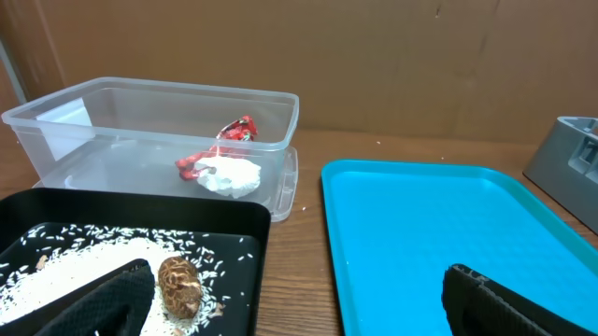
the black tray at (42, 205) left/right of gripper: Left
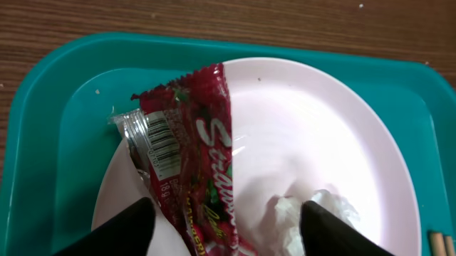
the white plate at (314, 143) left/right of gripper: Right
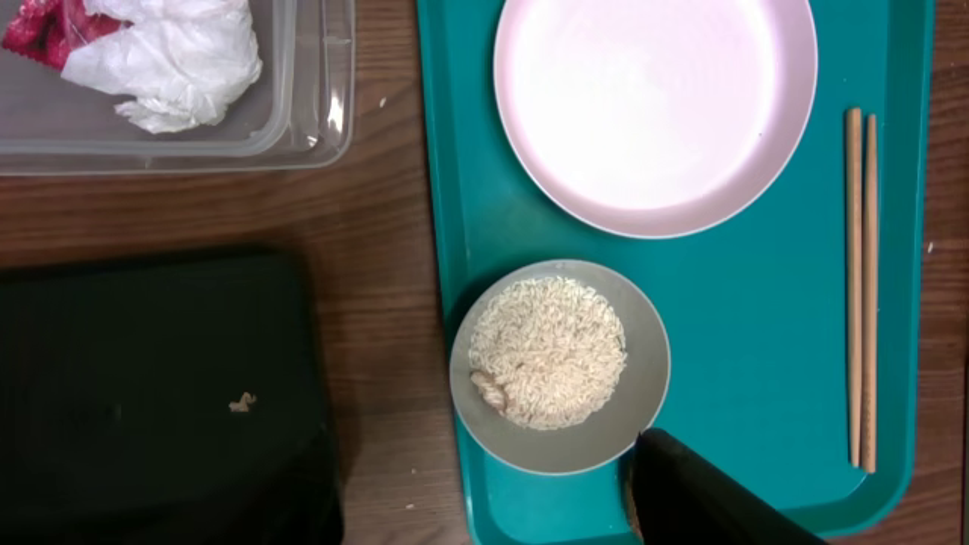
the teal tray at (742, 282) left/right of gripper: Right
